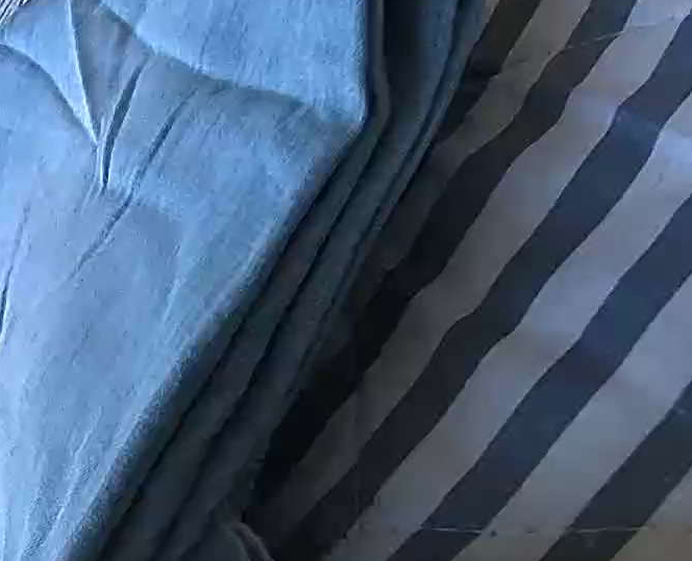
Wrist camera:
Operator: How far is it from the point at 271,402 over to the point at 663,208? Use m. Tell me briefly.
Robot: Somewhere around 0.084 m.
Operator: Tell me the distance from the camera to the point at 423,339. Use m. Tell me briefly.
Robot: Estimated at 0.131 m.
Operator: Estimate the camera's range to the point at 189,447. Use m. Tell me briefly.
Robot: It's about 0.109 m away.
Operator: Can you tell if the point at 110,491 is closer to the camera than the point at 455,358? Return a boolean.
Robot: true
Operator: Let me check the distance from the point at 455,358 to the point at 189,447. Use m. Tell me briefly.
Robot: About 0.054 m.
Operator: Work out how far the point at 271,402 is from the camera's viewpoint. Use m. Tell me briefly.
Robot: It's roughly 0.120 m from the lens.
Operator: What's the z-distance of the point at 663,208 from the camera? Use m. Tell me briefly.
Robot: Around 0.111 m.
